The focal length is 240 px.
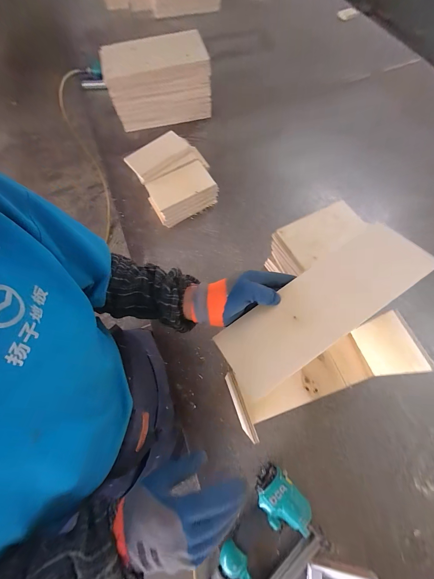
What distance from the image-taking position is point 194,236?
772 mm

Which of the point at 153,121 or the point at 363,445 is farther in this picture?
the point at 153,121

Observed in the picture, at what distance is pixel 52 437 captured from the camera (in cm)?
25.3

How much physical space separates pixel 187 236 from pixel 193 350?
354 millimetres

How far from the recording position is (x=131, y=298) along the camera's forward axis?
1.353 feet

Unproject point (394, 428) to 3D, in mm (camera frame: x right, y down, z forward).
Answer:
(401, 315, 552)

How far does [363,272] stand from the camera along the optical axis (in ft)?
1.228

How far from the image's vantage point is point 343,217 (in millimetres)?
546

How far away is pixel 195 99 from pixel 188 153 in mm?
314

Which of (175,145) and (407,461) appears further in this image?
(175,145)

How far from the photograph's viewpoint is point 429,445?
0.535 metres

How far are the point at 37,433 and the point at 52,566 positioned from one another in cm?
16.0

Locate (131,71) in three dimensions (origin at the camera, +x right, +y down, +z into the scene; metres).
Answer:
(-0.308, -0.783, 0.876)

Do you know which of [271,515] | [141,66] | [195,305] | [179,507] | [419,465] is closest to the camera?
[179,507]

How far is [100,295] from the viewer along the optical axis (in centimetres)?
39.2

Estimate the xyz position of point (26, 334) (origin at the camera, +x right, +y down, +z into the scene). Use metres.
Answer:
(-0.179, 0.042, 0.229)

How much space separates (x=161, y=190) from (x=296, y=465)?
0.774 metres

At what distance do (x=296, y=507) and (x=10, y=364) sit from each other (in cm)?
54.5

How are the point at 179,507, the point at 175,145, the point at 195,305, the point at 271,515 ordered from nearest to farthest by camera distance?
the point at 179,507 → the point at 195,305 → the point at 271,515 → the point at 175,145

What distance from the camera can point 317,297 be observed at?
0.385 metres

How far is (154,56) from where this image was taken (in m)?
0.826

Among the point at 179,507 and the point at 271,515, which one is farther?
the point at 271,515

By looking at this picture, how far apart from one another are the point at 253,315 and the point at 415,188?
0.904 m
